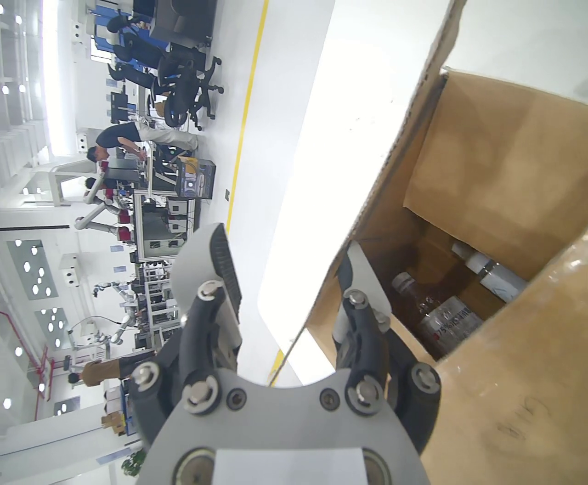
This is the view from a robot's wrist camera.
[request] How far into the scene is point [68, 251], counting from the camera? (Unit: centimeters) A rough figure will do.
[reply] 497
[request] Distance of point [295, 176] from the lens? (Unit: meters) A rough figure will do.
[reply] 0.55
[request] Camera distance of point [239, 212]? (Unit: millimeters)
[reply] 2205
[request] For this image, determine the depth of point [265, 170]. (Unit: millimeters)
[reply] 1764
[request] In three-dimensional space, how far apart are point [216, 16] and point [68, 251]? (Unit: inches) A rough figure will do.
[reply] 230
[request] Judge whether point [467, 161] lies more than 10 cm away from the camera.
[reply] Yes
